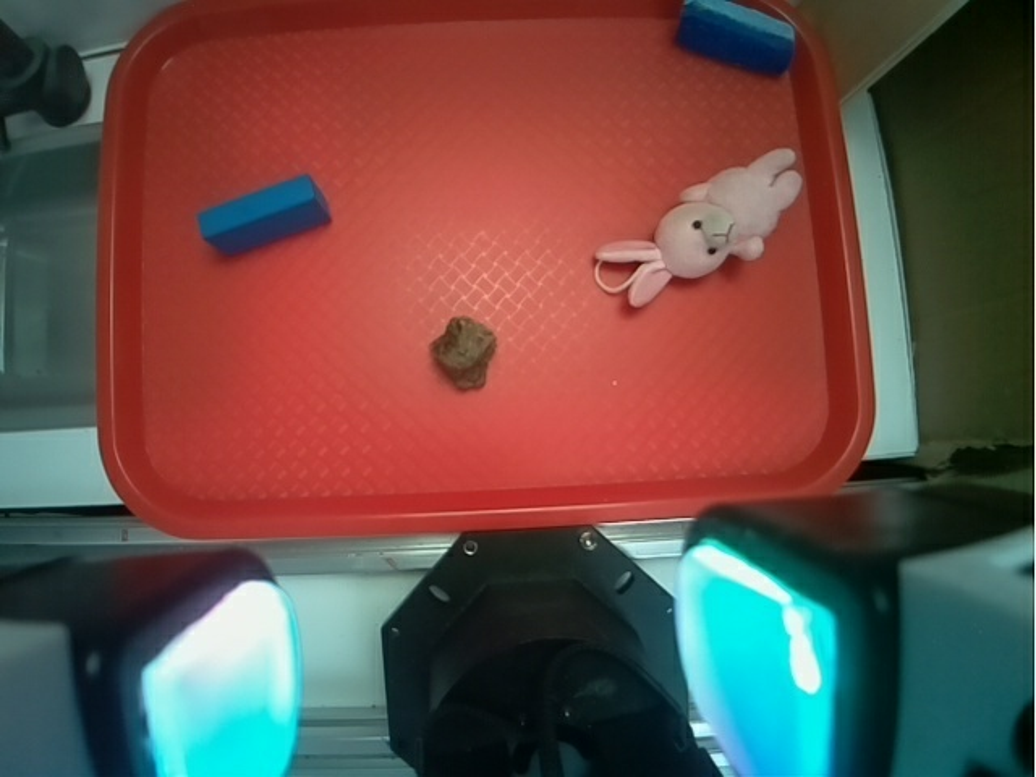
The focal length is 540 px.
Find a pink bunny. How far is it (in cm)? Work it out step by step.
Position in the image: (724, 217)
Opposite edges: (594, 276), (800, 189)
Span in pixels = sqrt((800 - 594)**2 + (276 - 189)**2) = 224 px
True span ~ 11.3 cm
Depth = focal length * true span / span in pixels = 540 * 11.3 / 224 = 27.2 cm
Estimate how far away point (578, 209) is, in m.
0.291
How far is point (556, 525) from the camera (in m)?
0.265
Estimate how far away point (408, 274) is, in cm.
28.6
